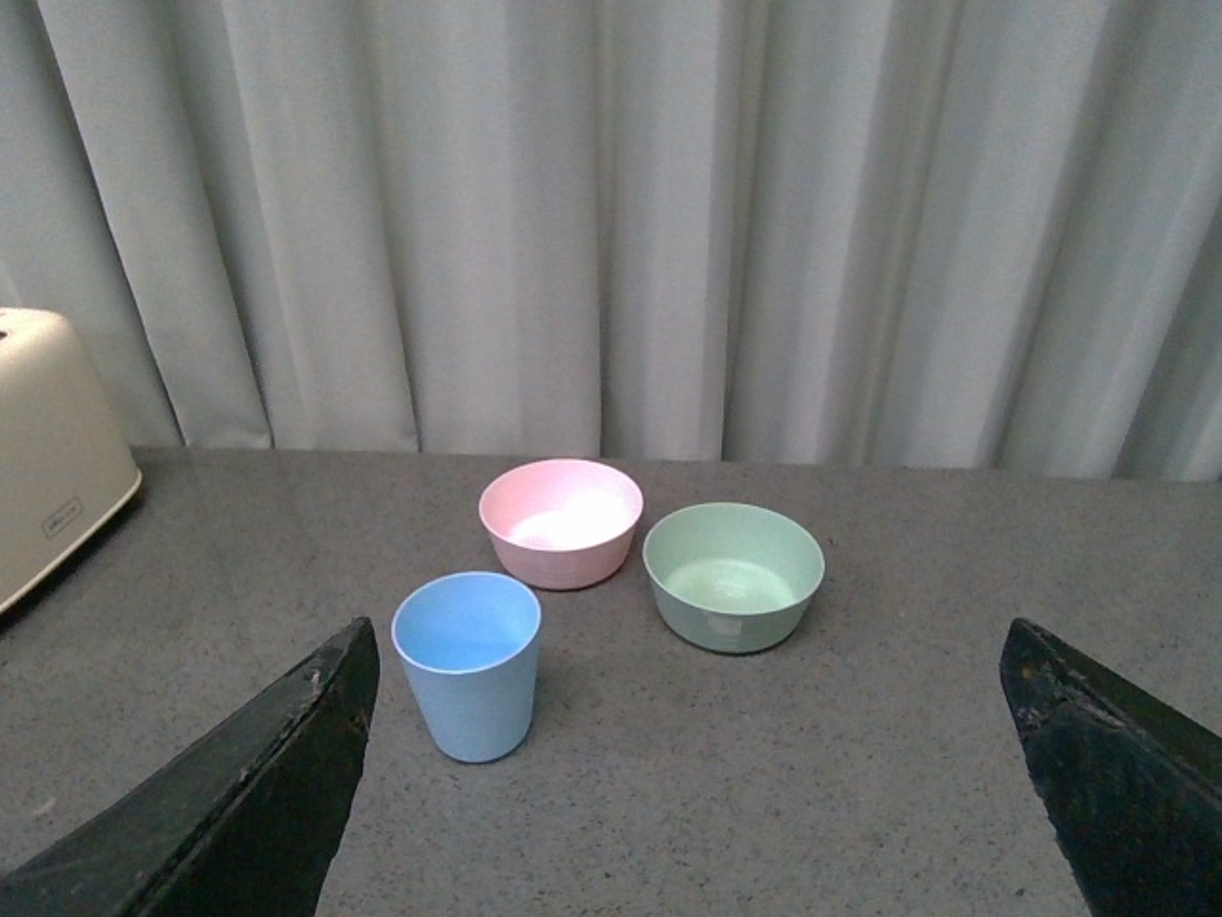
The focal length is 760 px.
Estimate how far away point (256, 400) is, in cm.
71.4
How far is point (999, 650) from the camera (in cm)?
49.2
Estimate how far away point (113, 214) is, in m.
0.588
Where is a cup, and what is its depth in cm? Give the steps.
Pixel: (464, 631)
Edges: (466, 574), (466, 761)
Size in the image = 761 - 574 = 187 px
Physical size: about 10.1 cm
Depth = focal length * physical size / size in the image = 760 * 10.1 / 187 = 41.0 cm
